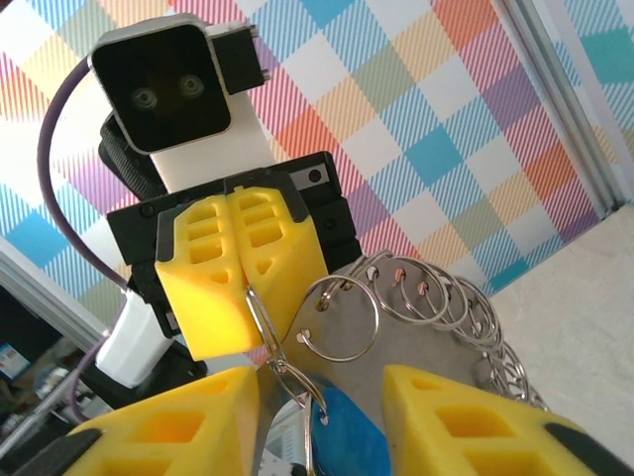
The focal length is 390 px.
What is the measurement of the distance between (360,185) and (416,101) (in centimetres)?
18.4

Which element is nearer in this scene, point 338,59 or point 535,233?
point 338,59

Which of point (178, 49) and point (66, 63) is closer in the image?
point (178, 49)

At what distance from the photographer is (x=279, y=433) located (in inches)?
34.55

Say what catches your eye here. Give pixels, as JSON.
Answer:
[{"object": "key", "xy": [346, 436]}]

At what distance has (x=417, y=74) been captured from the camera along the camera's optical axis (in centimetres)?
69.5

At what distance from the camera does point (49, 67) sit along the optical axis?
2.120 ft

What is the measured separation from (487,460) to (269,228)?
0.087 meters

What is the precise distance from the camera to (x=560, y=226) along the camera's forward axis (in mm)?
821

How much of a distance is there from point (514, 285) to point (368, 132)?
0.419 meters

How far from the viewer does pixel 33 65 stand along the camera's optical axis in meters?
0.643

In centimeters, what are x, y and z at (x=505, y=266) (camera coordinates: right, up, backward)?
(42.0, -5.8, -84.1)

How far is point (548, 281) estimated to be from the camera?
2.369 feet

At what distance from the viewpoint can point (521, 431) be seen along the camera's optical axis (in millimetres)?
61

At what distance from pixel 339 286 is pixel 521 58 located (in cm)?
76.4

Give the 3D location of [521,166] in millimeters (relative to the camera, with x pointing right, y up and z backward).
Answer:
(415, 145, -768)

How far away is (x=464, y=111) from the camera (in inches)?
28.47

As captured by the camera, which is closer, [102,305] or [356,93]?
[356,93]
